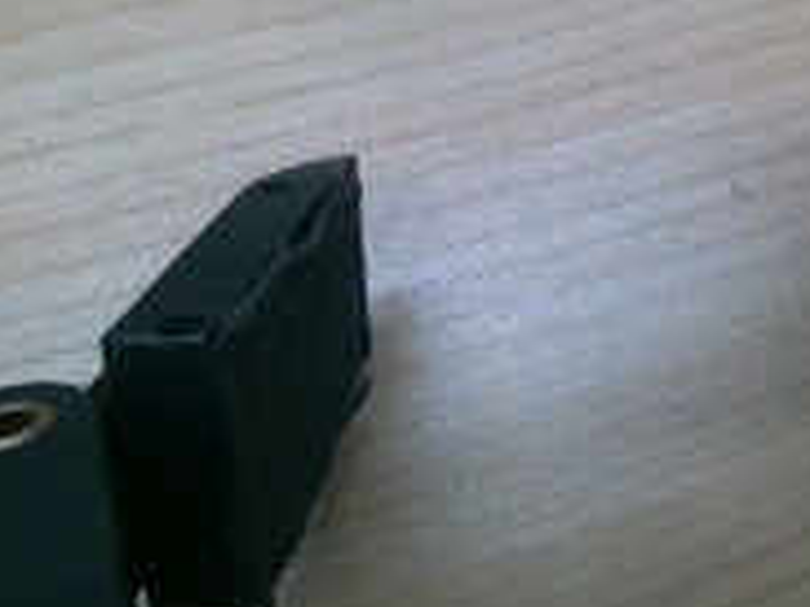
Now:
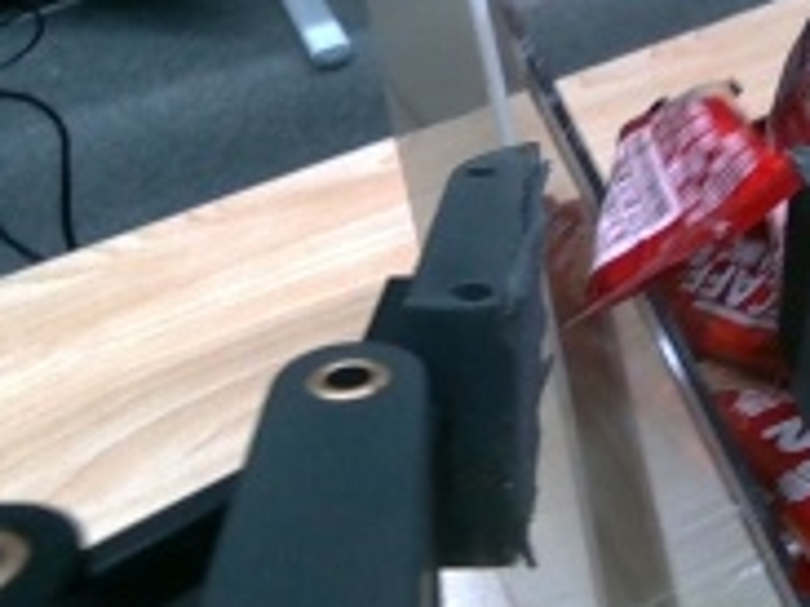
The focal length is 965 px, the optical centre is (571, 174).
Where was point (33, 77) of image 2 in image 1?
out of view
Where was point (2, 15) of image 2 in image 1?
out of view
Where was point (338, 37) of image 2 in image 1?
out of view
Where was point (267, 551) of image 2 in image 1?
on the gripper
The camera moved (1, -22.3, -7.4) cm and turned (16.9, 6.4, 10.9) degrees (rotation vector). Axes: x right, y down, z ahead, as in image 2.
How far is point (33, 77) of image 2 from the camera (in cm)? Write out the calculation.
Same point in image 1: out of view, so can't triangulate
Depth ≈ 158.6 cm
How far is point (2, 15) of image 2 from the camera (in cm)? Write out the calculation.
Same point in image 1: out of view, so can't triangulate
Depth ≈ 171.5 cm
